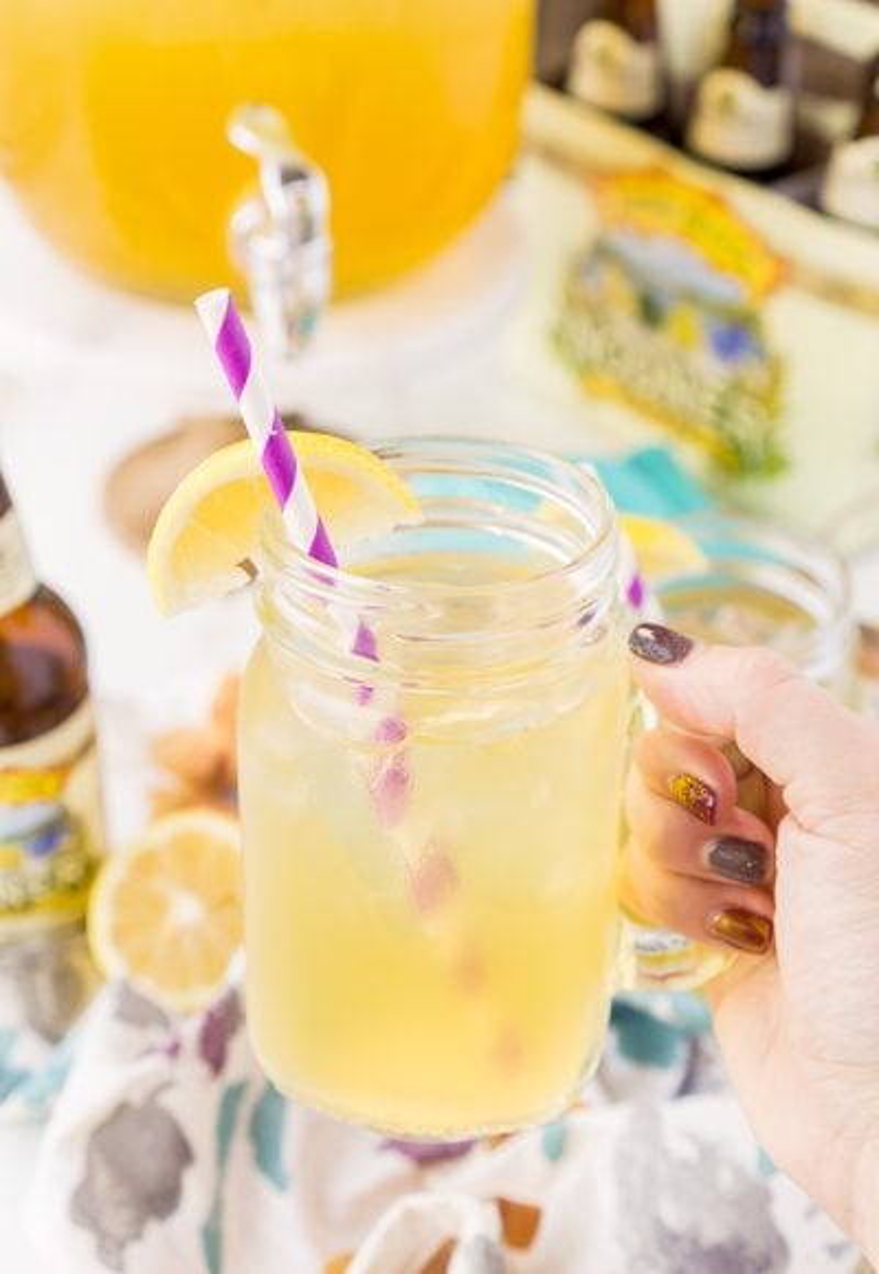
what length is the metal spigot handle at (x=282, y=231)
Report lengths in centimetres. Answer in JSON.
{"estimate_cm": 6.8}
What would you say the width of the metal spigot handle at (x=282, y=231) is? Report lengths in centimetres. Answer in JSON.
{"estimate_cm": 2.7}
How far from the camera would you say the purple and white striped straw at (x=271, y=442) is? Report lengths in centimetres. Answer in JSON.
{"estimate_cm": 56.1}
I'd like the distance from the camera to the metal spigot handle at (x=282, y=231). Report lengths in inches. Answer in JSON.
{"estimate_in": 31.2}
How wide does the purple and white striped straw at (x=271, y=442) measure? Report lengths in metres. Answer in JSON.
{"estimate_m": 0.006}
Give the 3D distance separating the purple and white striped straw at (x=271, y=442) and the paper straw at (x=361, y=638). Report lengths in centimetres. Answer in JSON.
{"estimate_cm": 4.3}
